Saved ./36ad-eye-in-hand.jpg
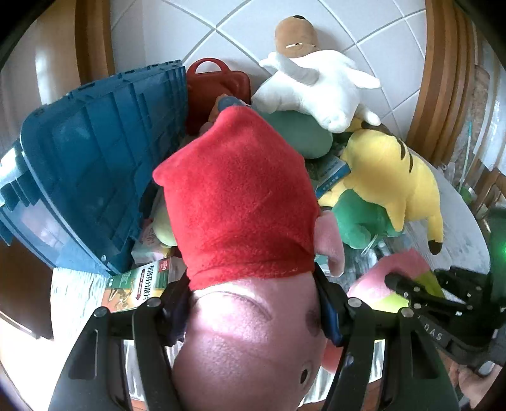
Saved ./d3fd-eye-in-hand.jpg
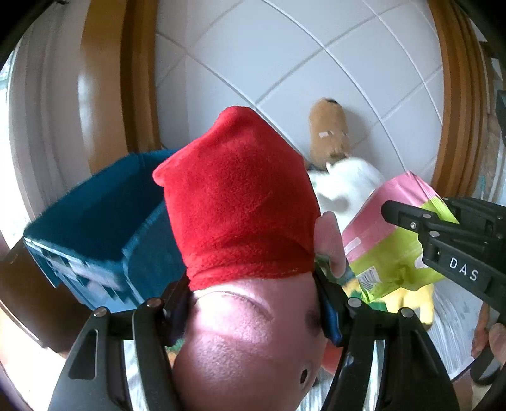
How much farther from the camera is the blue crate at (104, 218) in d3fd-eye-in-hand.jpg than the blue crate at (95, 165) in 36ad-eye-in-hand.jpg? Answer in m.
0.332 meters
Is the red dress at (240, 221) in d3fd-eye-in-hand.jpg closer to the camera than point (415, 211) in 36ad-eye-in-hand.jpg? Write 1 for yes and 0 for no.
1
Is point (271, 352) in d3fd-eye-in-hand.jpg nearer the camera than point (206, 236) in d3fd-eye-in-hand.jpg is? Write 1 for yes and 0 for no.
1
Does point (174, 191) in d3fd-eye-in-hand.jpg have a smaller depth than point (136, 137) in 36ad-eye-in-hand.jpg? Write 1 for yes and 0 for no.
1
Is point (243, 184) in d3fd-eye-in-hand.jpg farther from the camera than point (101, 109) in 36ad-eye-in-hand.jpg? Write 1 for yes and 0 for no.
0
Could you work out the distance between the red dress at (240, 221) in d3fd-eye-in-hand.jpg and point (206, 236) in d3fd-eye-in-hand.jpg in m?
0.016 meters
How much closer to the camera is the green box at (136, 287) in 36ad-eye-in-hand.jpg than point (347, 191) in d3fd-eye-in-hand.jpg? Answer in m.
0.116 meters
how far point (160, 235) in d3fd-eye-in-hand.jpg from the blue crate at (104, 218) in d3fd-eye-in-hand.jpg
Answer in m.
0.435 meters
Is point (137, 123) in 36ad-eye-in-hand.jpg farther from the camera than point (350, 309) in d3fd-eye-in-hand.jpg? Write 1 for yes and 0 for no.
1
